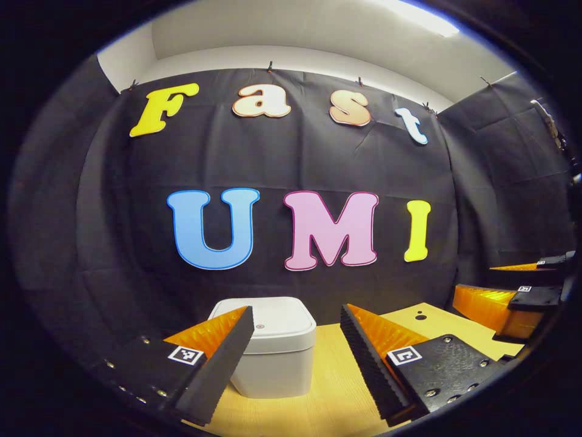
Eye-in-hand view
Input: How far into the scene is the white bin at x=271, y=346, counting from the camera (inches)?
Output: 10.5 in
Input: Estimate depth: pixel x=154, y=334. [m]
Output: 0.582 m
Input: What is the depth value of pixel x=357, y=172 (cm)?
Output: 72.0 cm
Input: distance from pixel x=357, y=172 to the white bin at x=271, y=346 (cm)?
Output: 71.4 cm
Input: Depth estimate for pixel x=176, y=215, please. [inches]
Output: 23.9 in
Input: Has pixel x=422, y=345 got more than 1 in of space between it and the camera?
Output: yes
